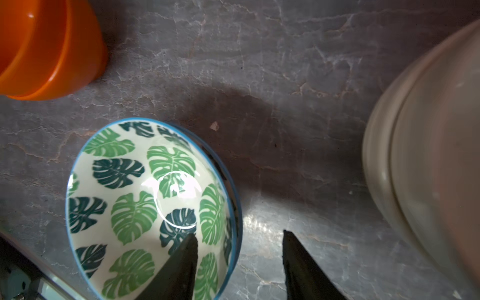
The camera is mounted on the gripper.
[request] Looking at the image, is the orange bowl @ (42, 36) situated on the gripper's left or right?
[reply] left
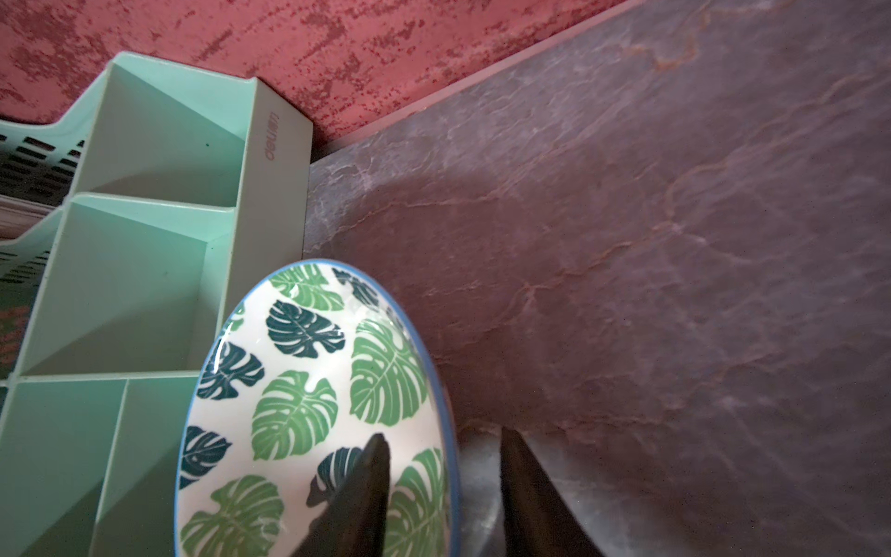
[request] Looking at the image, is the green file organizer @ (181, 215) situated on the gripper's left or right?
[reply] left
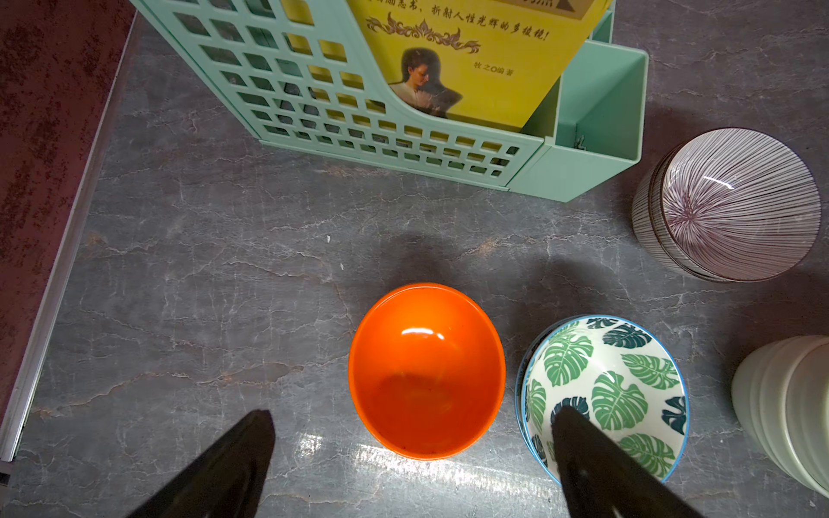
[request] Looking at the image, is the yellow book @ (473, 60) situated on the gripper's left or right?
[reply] right
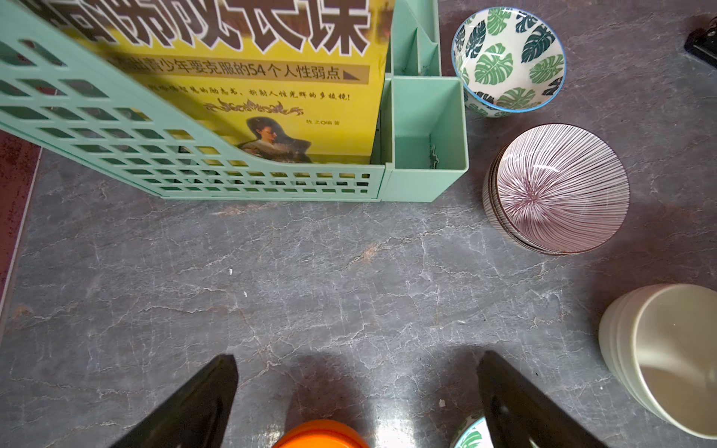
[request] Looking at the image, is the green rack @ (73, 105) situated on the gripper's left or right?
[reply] left
